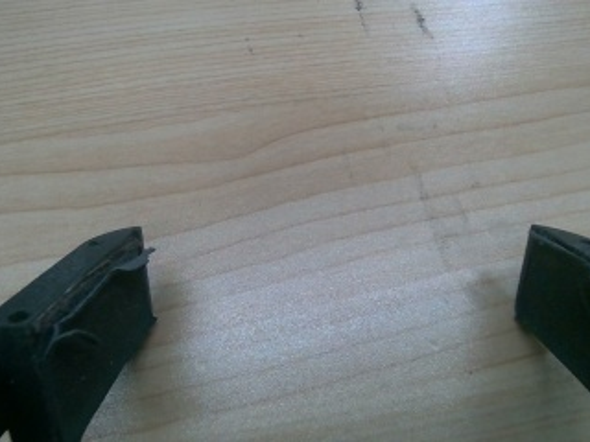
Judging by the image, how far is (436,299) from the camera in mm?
101

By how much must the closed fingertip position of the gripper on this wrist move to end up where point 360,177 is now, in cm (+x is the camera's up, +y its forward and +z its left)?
(2.0, 0.3, -1.0)

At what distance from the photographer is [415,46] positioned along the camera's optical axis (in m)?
0.141

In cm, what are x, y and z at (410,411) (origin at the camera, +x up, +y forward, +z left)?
(-4.3, 9.0, -2.6)

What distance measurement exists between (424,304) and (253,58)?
0.323 ft

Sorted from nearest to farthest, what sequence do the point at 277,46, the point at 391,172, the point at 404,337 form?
the point at 404,337
the point at 391,172
the point at 277,46

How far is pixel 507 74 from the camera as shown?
0.135 metres

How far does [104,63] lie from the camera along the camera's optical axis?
0.452ft

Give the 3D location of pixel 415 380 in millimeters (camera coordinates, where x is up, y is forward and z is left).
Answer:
(-37, 93, -28)

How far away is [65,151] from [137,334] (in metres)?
0.069

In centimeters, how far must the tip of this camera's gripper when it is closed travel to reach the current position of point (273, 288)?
2.0

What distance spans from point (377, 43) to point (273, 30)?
0.037 meters

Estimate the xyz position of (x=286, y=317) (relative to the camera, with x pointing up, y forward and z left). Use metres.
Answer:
(-0.024, 0.099, 0.002)

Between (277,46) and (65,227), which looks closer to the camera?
(65,227)

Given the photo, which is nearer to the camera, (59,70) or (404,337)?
(404,337)

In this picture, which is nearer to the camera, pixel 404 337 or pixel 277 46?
pixel 404 337

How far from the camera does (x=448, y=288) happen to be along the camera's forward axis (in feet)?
0.336

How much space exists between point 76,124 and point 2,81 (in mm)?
35

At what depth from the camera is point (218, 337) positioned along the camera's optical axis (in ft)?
0.318

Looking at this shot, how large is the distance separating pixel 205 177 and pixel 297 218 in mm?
30

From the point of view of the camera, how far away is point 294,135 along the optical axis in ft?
0.406

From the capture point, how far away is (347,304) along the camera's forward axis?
0.329ft

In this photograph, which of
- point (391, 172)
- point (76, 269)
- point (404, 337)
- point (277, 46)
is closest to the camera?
point (76, 269)

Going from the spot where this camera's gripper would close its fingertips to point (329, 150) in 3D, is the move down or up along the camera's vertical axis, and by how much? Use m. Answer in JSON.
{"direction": "up", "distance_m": 0.029}

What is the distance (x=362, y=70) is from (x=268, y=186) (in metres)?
0.055

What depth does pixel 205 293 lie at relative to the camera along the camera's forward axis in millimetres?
102

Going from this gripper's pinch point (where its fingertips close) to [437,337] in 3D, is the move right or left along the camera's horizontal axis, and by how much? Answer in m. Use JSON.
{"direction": "right", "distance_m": 0.026}
